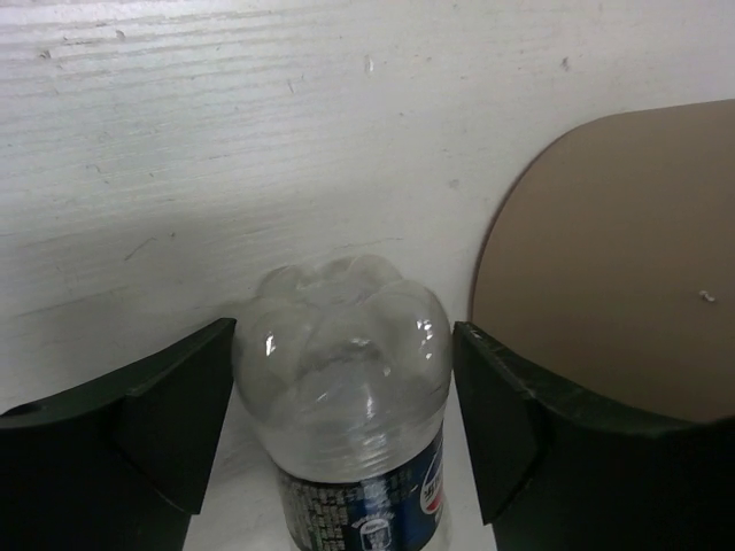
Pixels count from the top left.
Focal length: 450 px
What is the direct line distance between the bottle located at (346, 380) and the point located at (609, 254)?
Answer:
88 mm
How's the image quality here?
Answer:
Dim, slightly soft and grainy
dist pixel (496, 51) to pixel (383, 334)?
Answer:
119 mm
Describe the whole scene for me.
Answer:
Two black gripper fingers are on either side of a clear plastic bottle, with its lobed base facing up the frame and a dark blue label below. The surface behind is whitish with faint grain lines and scuffs. A flat brown piece with a rounded corner lies at the right.
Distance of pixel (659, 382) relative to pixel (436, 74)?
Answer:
120 mm
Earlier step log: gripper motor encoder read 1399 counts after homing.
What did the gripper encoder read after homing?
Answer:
1399 counts
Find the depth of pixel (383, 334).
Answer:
118 mm
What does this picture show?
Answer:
A clear plastic bottle with a dark blue label sits between two black gripper fingers over a pale, scuffed surface.
